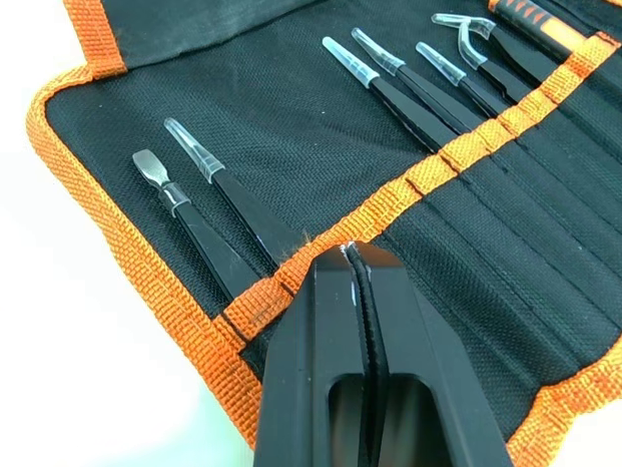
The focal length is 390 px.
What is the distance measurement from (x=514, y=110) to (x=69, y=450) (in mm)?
175

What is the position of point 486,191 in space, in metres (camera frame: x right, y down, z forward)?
(0.054, -0.013, 0.121)

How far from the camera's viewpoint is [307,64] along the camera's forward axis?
150 mm

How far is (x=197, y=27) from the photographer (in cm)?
14.4

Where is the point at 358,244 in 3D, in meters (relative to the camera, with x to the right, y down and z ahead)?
(0.011, 0.003, 0.095)

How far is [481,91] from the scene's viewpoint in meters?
0.149

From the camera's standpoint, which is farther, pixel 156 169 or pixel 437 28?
pixel 437 28

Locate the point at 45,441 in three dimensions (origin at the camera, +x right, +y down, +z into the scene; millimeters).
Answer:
(-66, 52, 96)

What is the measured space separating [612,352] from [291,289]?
8.1 centimetres

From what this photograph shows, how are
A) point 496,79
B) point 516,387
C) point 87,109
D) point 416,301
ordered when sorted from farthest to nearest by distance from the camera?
1. point 496,79
2. point 87,109
3. point 516,387
4. point 416,301

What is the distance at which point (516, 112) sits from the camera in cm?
14.4

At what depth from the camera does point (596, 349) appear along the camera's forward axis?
0.095 metres

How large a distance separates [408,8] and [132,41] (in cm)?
11.6

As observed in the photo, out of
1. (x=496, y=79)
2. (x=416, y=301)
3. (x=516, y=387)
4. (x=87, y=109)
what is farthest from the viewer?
(x=496, y=79)

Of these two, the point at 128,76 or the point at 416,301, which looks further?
the point at 128,76

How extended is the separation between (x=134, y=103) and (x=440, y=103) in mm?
106

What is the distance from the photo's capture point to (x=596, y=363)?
9.4cm

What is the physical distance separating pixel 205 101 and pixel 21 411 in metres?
0.103

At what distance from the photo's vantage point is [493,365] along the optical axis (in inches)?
3.86

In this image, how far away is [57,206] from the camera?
121mm

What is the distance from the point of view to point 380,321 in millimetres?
65

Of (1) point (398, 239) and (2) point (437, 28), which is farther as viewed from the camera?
(2) point (437, 28)

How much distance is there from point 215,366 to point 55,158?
3.30 inches
